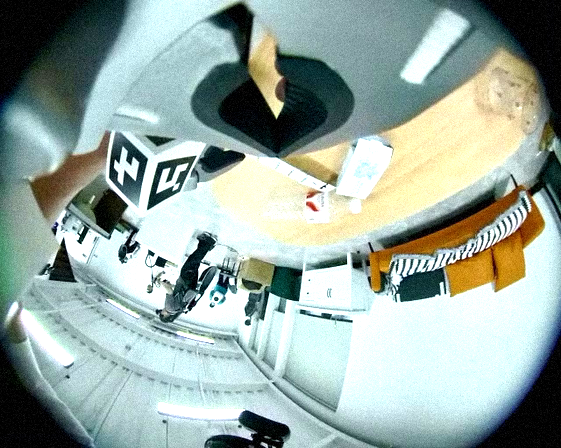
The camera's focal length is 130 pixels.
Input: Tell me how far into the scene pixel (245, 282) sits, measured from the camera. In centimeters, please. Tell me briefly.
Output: It's roughly 247 centimeters from the lens.
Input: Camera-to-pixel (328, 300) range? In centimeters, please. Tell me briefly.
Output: Estimated at 157 centimeters.
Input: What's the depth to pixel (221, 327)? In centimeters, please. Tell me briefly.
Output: Looks like 397 centimeters.
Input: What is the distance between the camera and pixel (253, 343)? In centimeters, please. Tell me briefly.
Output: Looks like 333 centimeters.
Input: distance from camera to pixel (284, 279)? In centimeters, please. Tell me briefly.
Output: Approximately 259 centimeters.
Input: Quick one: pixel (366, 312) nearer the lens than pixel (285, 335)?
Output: yes
